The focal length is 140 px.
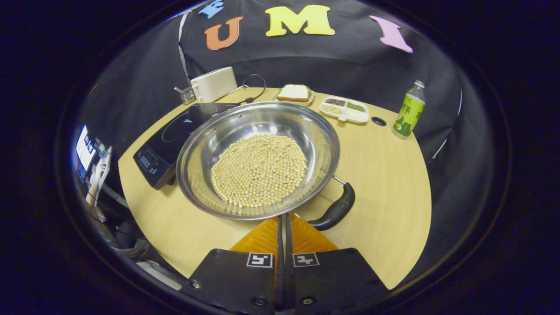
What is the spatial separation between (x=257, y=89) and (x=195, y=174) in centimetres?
59.5

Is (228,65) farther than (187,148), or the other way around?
(228,65)

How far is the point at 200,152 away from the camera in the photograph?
0.798 ft

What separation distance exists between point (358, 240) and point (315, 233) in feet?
0.40

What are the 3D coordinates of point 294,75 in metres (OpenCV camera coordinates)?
(0.070, -0.502, 0.609)

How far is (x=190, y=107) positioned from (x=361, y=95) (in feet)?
2.55

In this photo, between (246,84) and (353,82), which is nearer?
(353,82)

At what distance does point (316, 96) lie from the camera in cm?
50.4

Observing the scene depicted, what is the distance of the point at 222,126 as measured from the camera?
0.28 metres

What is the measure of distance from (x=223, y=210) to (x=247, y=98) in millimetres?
466

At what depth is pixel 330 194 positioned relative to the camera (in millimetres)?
222

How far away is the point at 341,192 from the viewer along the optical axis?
0.728 feet

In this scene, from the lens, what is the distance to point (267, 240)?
96mm

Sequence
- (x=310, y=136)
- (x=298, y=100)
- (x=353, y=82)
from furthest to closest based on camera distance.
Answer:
(x=353, y=82) > (x=298, y=100) > (x=310, y=136)

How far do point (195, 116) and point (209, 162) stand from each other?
9.48 inches

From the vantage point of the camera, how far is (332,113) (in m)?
0.38

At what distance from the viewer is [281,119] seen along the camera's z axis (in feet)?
0.94

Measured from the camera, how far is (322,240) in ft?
0.30

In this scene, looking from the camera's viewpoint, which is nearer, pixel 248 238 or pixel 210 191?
pixel 248 238

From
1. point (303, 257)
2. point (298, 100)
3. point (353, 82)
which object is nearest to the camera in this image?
point (303, 257)

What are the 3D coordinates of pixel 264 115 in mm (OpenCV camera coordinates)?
(-36, -112, 294)

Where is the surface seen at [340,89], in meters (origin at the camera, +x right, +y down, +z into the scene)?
(0.293, -0.405, 0.573)

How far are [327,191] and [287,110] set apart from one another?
0.20 metres
